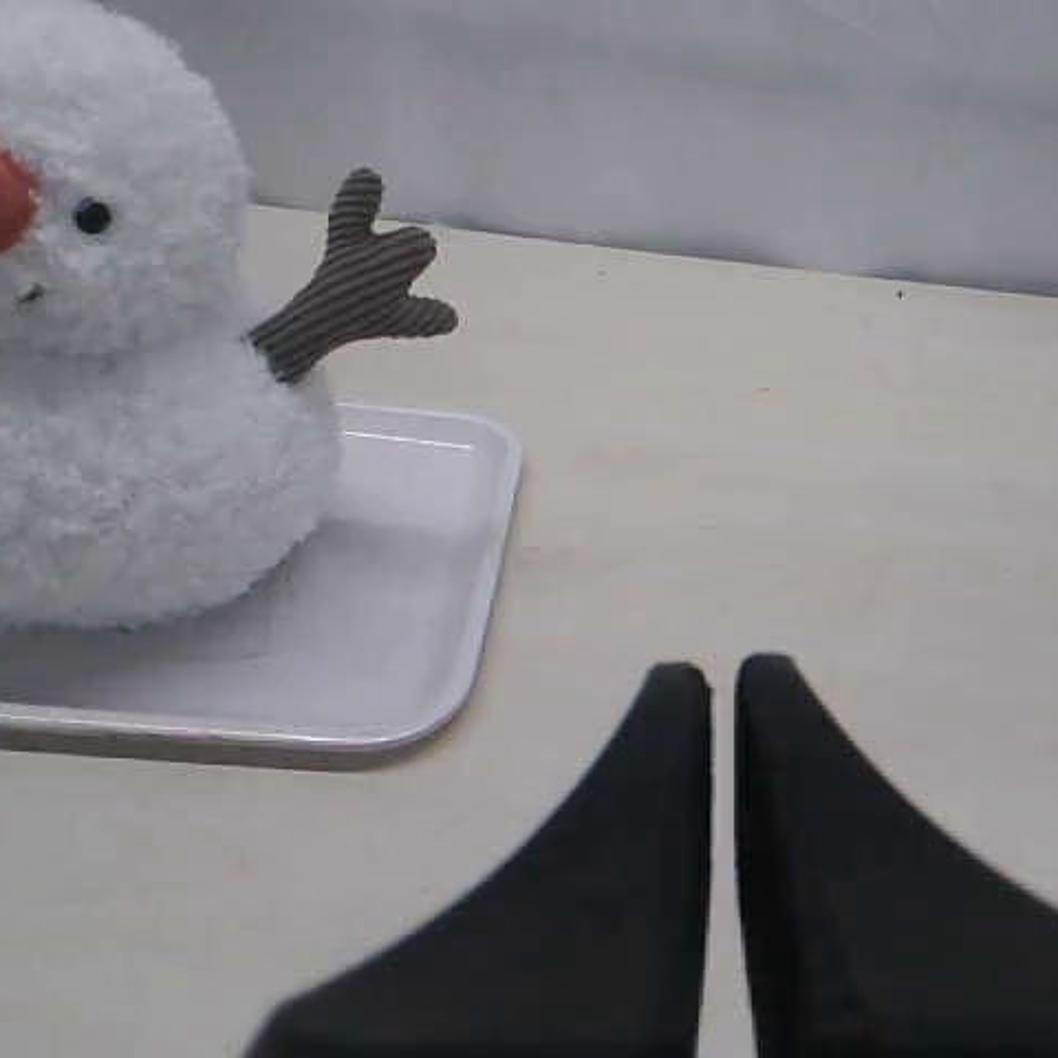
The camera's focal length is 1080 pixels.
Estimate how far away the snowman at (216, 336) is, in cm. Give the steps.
True size: about 15.8 cm
Endpoints: (216, 95), (216, 605)
Size in pixels = 605 - 95 = 510 px
Distance from the camera = focal length * true size / size in pixels = 1080 * 15.8 / 510 = 33.5 cm
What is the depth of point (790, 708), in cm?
10.1
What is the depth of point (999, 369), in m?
0.628
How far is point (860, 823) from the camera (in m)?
0.080
